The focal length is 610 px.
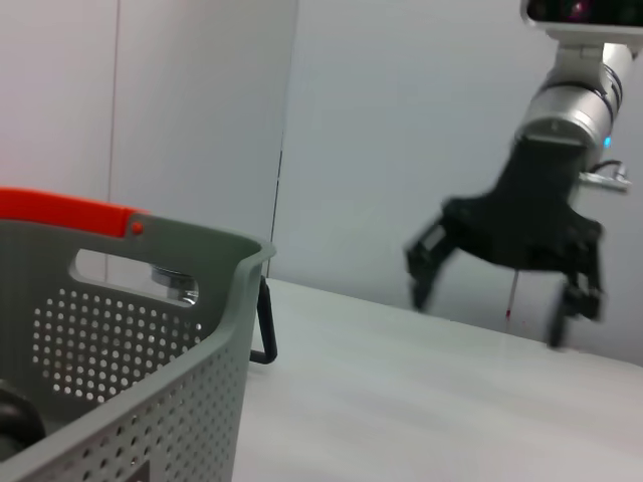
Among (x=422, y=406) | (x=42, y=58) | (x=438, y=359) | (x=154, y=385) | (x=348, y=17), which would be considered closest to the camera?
(x=154, y=385)

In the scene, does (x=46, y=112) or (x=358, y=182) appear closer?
(x=46, y=112)

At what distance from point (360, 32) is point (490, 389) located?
54.5 cm

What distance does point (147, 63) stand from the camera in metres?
0.65

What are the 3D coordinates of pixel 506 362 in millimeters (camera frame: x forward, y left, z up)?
(772, -240, -147)

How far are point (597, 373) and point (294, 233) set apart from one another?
48.3cm

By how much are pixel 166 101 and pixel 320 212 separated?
0.35m

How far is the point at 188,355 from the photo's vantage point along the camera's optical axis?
308mm

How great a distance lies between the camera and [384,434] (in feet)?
1.84

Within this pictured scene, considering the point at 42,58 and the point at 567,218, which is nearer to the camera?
the point at 567,218

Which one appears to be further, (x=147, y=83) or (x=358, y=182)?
(x=358, y=182)

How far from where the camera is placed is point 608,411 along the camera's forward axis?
0.67 metres

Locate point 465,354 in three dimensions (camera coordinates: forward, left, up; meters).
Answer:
(0.777, -0.190, -0.139)

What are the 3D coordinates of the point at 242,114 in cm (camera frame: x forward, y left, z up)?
(85.3, 10.0, 18.2)

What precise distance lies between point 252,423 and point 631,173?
62.7 centimetres

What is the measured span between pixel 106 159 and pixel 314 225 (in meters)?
0.42

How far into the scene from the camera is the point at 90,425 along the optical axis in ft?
0.77

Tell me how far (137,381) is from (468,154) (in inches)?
24.05

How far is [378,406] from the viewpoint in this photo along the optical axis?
24.07 inches

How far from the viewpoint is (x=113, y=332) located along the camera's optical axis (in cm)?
47.5

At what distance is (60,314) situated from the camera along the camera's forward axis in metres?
0.49

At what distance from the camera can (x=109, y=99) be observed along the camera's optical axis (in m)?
0.61

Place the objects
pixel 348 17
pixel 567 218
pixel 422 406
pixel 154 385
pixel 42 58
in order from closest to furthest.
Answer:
pixel 154 385 → pixel 567 218 → pixel 42 58 → pixel 422 406 → pixel 348 17
